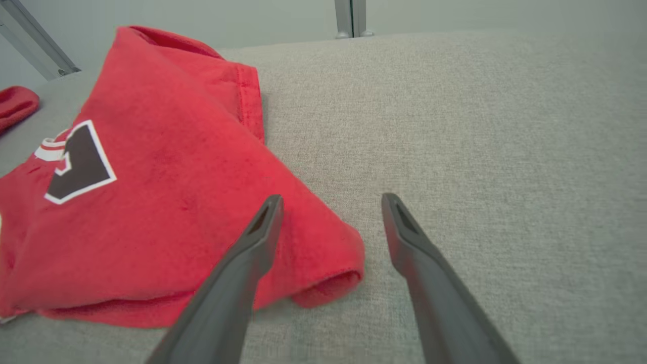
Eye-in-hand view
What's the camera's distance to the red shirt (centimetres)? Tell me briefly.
The distance from the camera to the red shirt is 13.7 cm.
